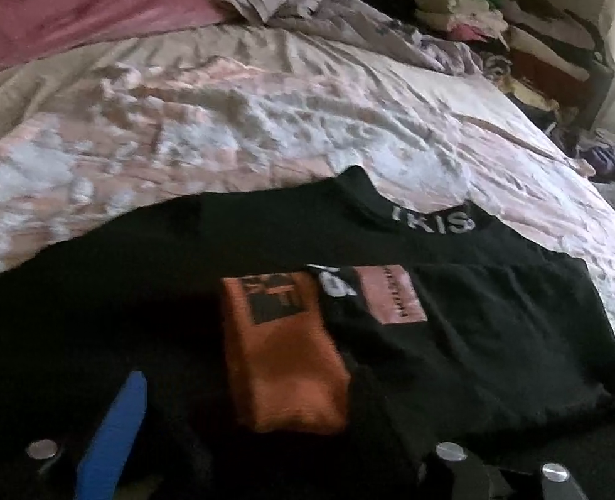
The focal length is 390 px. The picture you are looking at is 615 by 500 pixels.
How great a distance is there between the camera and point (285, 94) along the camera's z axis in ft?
1.495

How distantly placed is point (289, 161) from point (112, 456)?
264 millimetres

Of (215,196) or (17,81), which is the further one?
(17,81)

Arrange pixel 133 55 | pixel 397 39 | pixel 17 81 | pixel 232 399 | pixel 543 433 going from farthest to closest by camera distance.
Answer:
pixel 397 39 → pixel 133 55 → pixel 17 81 → pixel 543 433 → pixel 232 399

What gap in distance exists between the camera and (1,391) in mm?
125

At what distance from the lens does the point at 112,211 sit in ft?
0.748

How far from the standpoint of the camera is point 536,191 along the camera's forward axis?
0.483m

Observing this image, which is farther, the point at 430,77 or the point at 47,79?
the point at 430,77

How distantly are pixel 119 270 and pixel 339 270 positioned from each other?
0.410 ft

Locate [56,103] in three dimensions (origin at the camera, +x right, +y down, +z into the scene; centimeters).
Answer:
(-27.8, -17.7, 35.3)

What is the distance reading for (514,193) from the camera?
447mm

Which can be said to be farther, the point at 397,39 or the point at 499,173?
the point at 397,39

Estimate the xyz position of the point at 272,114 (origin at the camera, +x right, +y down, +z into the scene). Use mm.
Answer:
(-34, -148, 403)

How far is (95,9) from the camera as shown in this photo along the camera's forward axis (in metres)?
0.545

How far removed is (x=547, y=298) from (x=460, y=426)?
173 mm

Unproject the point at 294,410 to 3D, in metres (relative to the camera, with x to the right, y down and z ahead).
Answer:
(-0.004, 0.067, 0.153)

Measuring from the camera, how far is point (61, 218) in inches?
8.50

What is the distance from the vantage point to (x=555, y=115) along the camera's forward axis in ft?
4.870

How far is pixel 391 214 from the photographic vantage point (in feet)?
0.976

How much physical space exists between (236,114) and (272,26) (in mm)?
583

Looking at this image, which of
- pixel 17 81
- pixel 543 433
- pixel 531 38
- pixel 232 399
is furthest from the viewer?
pixel 531 38

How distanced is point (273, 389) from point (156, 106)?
31.7 centimetres

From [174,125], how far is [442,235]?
26.1 cm
